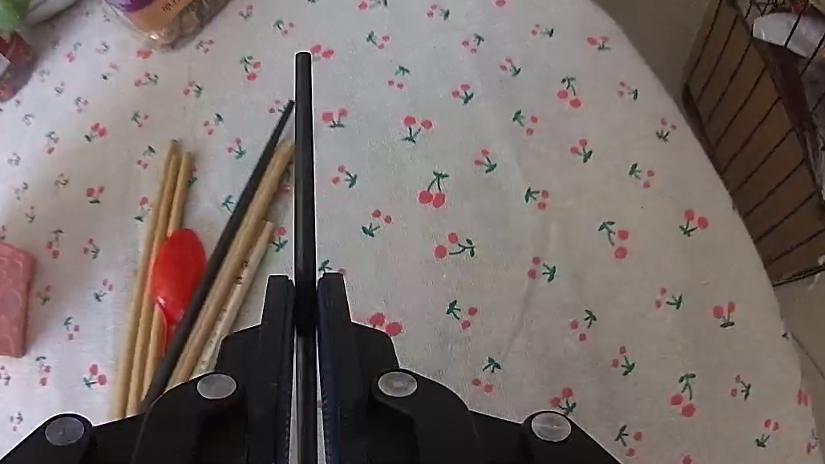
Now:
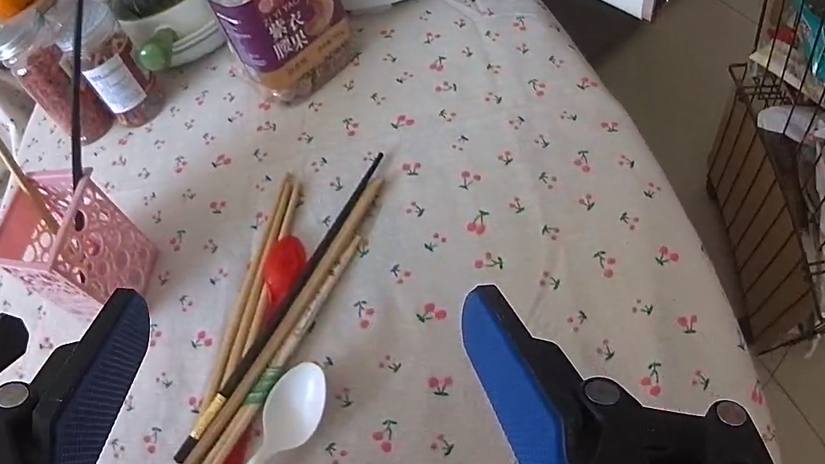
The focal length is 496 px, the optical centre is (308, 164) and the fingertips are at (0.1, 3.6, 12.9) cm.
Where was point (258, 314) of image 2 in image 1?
[153, 343]
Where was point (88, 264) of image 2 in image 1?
out of view
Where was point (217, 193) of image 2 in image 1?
[93, 176]
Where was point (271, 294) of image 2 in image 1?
[166, 314]
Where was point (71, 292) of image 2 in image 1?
out of view
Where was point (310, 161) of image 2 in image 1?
[202, 120]
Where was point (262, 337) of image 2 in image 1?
[161, 375]
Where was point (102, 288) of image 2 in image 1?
out of view
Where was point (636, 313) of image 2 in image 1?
[660, 308]
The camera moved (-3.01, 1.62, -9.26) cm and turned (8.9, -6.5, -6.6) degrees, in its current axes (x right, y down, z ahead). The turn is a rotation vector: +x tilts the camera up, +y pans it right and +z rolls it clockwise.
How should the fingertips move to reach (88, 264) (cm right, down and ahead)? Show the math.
Match in image 1: out of view, so can't triangulate
Estimated depth ≈ 29.8 cm
Right of the camera ≈ -14.4 cm
Down from the camera ≈ 6.6 cm
Offset = (right, down, depth) - fingertips = (-14.4, 6.6, 29.8) - (0.1, 3.6, 12.9) = (-14.5, 3.0, 16.9) cm
Between the fingers? no
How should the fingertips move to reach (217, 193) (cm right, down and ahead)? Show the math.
Match in image 1: (93, 176)
Lens distortion: too large to triangulate
Estimated depth ≈ 38.7 cm
Right of the camera = (x - centre x) * depth / focal length = (217 - 308) * 38.7 / 496 = -7.1 cm
Down from the camera = (y - centre y) * depth / focal length = (193 - 164) * 38.7 / 496 = 2.3 cm
Offset = (right, down, depth) - fingertips = (-7.1, 2.3, 38.7) - (0.1, 3.6, 12.9) = (-7.2, -1.3, 25.8) cm
Between the fingers? no
